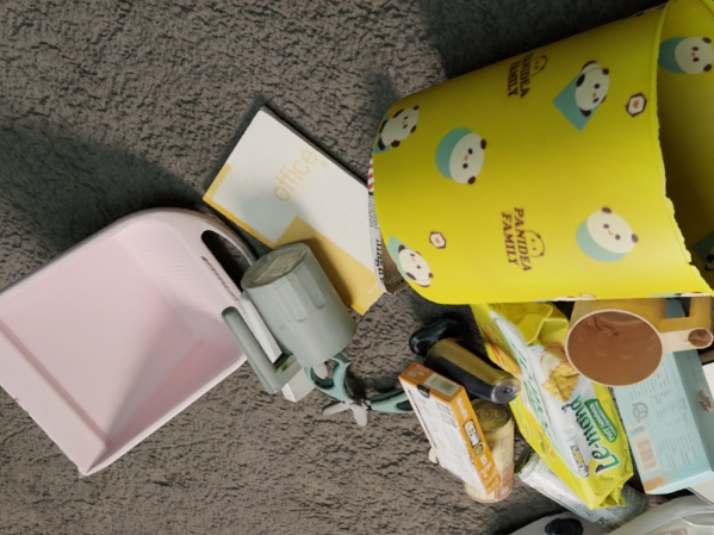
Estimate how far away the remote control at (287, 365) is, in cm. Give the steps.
Edge pixels: (232, 308), (303, 397)
Real size across the line of sight ≈ 12.5 cm
Size in pixels = √((303 - 232)² + (397 - 308)²) = 114 px
Focal length ≈ 1090 px
Depth = focal length × real size / size in pixels = 1090 × 12.5 / 114 = 119.5 cm
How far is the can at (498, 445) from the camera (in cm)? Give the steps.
Edge pixels: (496, 404), (486, 503)
Real size across the line of sight ≈ 11.0 cm
Size in pixels = √((496 - 486)² + (503 - 404)²) = 100 px
Depth = focal length × real size / size in pixels = 1090 × 11.0 / 100 = 119.9 cm
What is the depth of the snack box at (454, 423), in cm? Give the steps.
Edge pixels: (421, 364), (485, 501)
Real size across the line of sight ≈ 15.6 cm
Size in pixels = √((485 - 421)² + (501 - 364)²) = 151 px
Depth = focal length × real size / size in pixels = 1090 × 15.6 / 151 = 112.6 cm
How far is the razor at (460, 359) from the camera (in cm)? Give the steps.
Edge pixels: (428, 323), (507, 405)
Real size across the line of sight ≈ 11.3 cm
Size in pixels = √((507 - 428)² + (405 - 323)²) = 114 px
Depth = focal length × real size / size in pixels = 1090 × 11.3 / 114 = 108.0 cm
